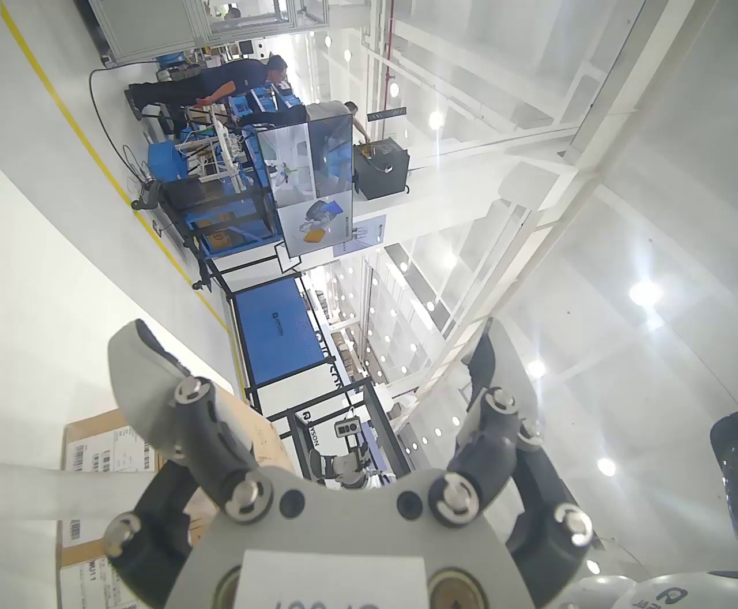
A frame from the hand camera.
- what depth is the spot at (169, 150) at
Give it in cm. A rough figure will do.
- Looks like 245 centimeters.
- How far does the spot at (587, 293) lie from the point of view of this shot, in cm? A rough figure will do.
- 396 centimeters from the camera.
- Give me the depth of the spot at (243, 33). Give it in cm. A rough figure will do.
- 235 centimeters.
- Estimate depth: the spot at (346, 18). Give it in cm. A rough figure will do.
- The depth is 383 centimeters.
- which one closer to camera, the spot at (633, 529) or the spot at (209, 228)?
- The closer one is the spot at (209, 228).
